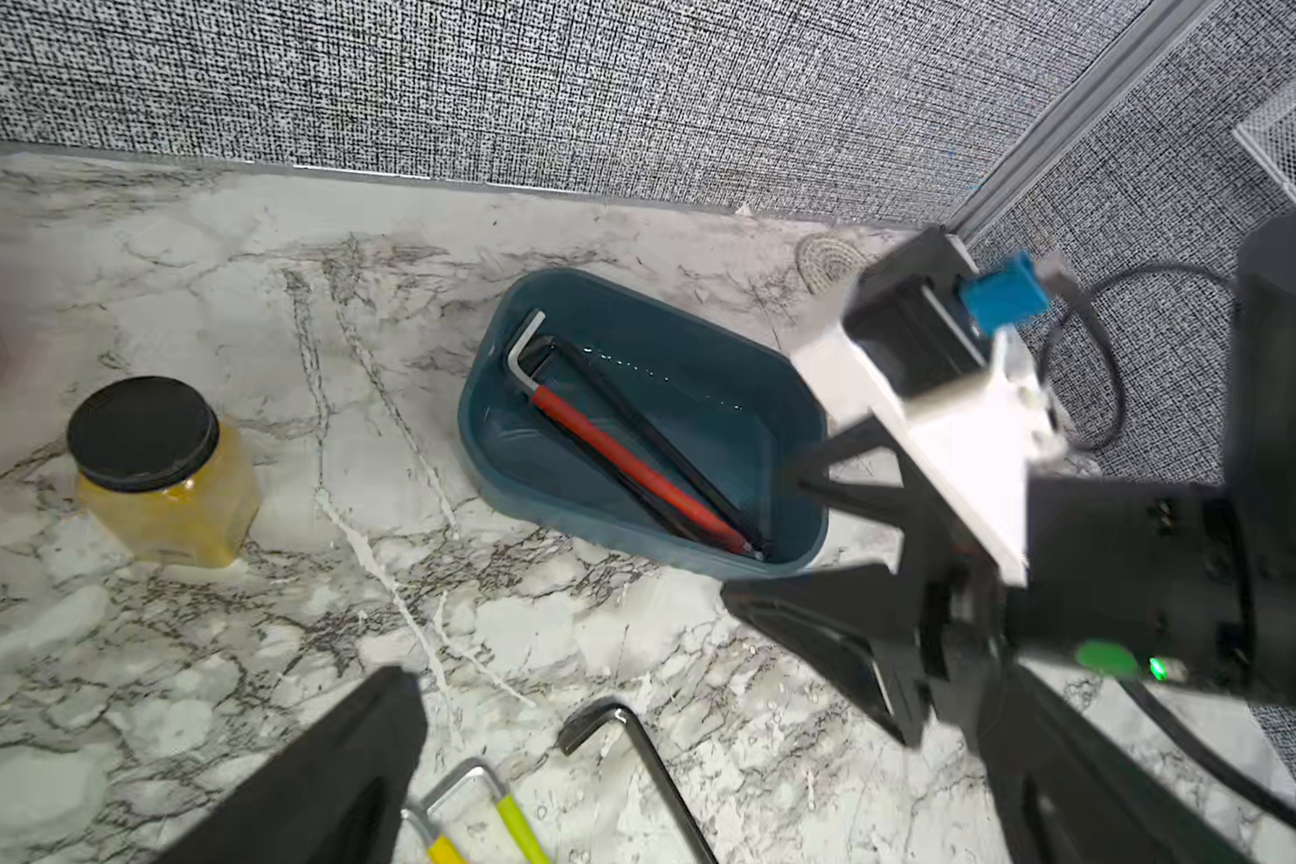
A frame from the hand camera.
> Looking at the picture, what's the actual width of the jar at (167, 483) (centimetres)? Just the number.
9.5
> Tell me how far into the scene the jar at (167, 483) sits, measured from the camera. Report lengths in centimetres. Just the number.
22.7
